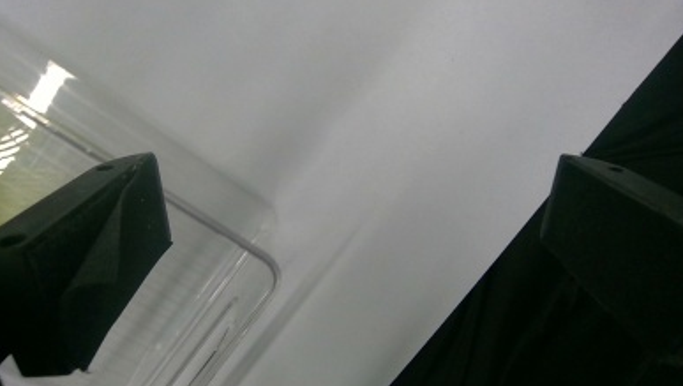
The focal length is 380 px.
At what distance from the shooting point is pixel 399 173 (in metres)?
0.214

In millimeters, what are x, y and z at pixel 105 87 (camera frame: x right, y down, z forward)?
(-108, -48, 173)

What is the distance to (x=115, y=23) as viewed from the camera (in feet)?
0.575

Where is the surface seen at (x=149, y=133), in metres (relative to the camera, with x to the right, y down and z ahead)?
(-0.090, -0.028, 0.177)

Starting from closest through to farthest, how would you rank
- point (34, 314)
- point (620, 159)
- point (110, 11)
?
point (34, 314) < point (110, 11) < point (620, 159)

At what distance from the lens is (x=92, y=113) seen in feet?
0.561

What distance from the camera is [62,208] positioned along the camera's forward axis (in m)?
0.069

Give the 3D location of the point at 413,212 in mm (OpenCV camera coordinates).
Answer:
(41, 11, 216)

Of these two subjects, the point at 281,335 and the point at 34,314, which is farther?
the point at 281,335

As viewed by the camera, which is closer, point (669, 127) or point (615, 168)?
point (615, 168)

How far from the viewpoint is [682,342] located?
63 millimetres

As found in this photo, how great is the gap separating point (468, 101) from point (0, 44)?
0.232 meters

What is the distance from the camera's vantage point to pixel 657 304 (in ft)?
0.214

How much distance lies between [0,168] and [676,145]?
0.395 m

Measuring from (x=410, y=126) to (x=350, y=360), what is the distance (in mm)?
132

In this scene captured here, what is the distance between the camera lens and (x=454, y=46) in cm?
22.8

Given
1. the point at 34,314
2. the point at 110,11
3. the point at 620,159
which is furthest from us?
the point at 620,159

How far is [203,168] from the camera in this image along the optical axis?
184 mm

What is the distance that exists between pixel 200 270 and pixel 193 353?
39 mm

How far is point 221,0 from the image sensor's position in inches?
7.46

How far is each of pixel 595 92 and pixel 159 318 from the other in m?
0.297

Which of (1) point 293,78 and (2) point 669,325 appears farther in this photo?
(1) point 293,78

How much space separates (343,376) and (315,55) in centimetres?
17.0
